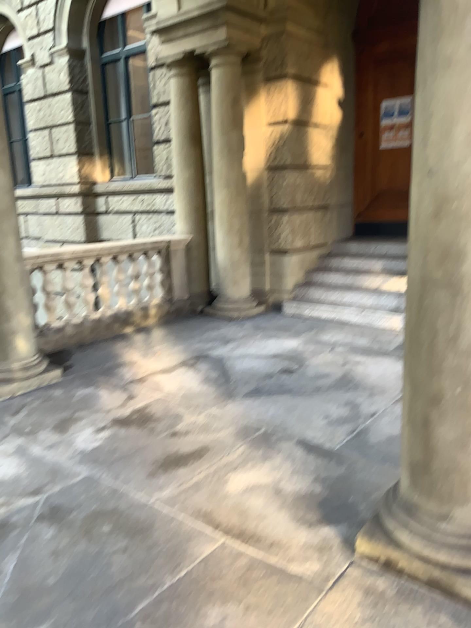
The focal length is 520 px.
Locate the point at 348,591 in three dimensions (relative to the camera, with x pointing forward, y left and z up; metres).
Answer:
(1.94, -0.42, -1.06)

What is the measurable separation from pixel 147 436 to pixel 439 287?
210 centimetres

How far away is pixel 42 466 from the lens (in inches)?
115

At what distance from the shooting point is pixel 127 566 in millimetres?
2102

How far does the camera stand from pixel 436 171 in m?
1.73

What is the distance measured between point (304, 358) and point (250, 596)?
2.77 meters

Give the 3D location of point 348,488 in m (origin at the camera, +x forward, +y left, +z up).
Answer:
(2.60, -0.57, -0.91)

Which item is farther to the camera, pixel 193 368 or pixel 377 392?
pixel 193 368

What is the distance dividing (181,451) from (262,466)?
50cm

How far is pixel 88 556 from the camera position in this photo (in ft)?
7.11

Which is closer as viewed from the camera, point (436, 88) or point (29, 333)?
point (436, 88)

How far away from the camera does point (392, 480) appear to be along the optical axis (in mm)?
2635

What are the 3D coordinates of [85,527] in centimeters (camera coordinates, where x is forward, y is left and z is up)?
(236, 67, -100)

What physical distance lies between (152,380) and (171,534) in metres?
2.01

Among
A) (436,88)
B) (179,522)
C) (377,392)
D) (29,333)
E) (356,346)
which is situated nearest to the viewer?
(436,88)

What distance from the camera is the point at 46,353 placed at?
16.1 feet

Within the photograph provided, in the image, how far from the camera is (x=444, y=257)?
69.4 inches

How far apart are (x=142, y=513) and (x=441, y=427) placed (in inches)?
56.1

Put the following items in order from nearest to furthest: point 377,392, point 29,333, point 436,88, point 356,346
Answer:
point 436,88
point 377,392
point 29,333
point 356,346

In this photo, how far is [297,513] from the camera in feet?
7.94

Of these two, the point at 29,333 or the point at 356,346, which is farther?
the point at 356,346

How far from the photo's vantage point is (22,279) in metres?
4.19

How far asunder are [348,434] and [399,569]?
119 centimetres
